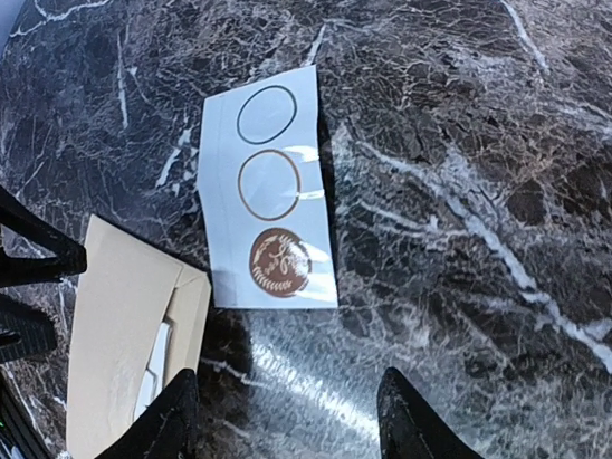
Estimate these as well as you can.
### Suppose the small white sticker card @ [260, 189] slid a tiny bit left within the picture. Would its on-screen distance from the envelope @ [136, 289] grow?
No.

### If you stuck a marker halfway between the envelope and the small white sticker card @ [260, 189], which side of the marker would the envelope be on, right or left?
Left.

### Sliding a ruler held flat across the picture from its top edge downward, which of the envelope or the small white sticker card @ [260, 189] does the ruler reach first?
The small white sticker card.

